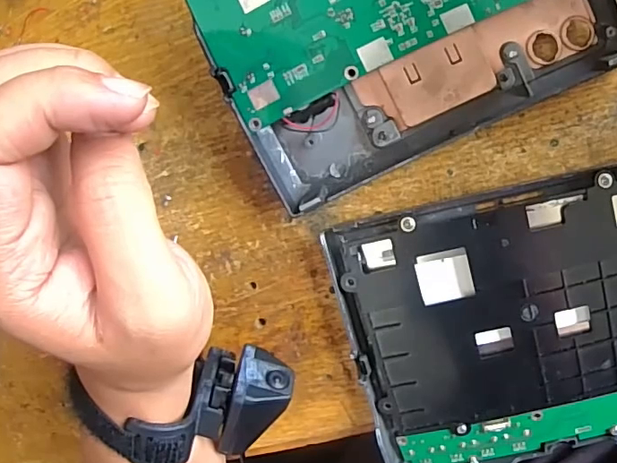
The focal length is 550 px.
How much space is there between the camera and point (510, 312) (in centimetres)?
26.0

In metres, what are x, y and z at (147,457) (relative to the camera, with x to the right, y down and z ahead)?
(-0.080, 0.100, 0.231)

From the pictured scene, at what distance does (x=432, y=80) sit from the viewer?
9.85 inches

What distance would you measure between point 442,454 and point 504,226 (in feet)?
0.44

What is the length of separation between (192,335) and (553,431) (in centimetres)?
20.3

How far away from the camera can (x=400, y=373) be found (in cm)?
28.4

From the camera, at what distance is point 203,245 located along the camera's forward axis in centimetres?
31.3

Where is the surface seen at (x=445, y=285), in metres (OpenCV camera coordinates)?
(0.068, 0.027, 0.270)

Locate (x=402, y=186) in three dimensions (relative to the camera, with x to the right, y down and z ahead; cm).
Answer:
(4.7, -2.3, 27.6)

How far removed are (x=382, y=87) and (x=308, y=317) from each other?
5.06 inches

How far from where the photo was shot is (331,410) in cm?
30.8

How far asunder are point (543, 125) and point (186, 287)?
0.19 m

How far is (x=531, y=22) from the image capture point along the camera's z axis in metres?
0.24

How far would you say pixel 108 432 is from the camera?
22.5 cm

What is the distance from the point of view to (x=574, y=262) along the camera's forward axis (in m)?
0.25

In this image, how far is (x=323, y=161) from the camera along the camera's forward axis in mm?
280
